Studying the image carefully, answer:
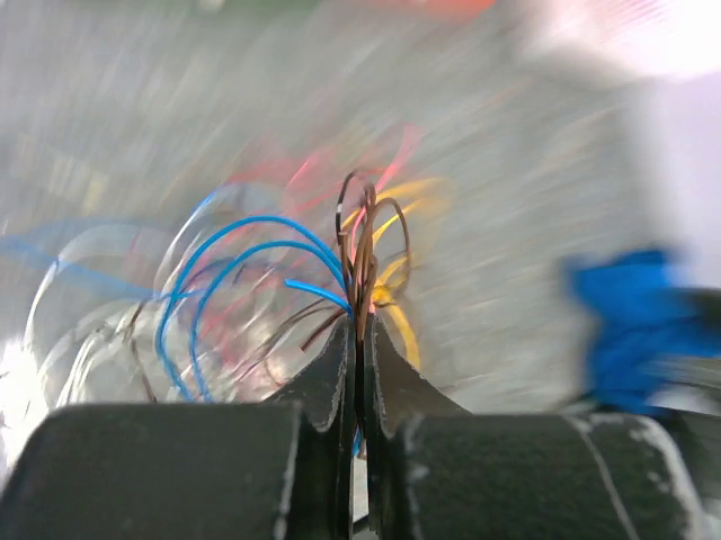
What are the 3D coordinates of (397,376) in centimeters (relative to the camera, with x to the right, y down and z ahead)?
(0.6, 2.2, 9.1)

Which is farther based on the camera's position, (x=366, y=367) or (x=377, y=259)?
(x=377, y=259)

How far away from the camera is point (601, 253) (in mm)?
616

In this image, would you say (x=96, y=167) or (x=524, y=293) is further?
(x=524, y=293)

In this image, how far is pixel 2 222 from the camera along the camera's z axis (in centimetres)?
29.0

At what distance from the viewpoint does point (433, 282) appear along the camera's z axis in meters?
0.46

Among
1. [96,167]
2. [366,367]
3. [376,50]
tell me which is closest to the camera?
[366,367]

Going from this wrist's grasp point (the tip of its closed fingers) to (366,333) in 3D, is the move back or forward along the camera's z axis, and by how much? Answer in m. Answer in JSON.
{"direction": "back", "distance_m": 0.026}

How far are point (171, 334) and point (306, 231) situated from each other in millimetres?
142

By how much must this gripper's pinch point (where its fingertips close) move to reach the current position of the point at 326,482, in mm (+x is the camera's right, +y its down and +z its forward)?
(-3, 7, -97)

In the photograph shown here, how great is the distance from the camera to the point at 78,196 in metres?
0.31

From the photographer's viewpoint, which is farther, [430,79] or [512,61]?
[512,61]

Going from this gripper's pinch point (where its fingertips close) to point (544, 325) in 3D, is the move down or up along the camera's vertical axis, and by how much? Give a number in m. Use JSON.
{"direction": "down", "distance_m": 0.047}

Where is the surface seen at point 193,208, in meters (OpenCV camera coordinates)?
(-0.139, -0.050, 0.352)

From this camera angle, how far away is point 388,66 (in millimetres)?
476

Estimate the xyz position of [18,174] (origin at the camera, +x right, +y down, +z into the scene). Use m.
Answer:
(-0.238, -0.066, 0.298)

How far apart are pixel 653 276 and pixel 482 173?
29.4 cm

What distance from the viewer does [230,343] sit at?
34.8cm

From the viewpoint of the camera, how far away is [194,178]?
0.36 meters

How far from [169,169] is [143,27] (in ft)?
0.39

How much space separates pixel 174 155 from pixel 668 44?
666 mm

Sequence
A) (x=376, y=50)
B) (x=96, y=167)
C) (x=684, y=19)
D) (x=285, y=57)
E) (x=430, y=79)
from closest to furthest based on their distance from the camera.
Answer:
1. (x=96, y=167)
2. (x=285, y=57)
3. (x=376, y=50)
4. (x=430, y=79)
5. (x=684, y=19)

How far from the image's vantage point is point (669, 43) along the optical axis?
60.4 cm

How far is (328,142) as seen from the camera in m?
0.42

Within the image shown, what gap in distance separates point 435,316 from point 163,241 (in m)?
0.26

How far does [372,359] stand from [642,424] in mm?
73

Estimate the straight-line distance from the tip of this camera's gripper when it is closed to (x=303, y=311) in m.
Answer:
0.24
